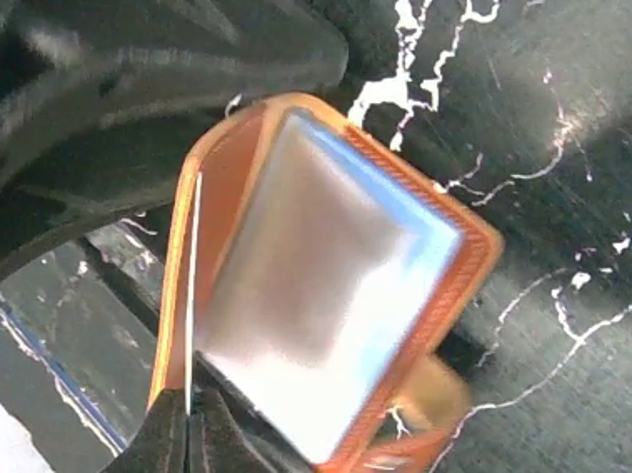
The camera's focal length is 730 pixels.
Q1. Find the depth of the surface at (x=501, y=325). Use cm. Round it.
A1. 22 centimeters

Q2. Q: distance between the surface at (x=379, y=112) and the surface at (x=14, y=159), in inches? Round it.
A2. 5 inches

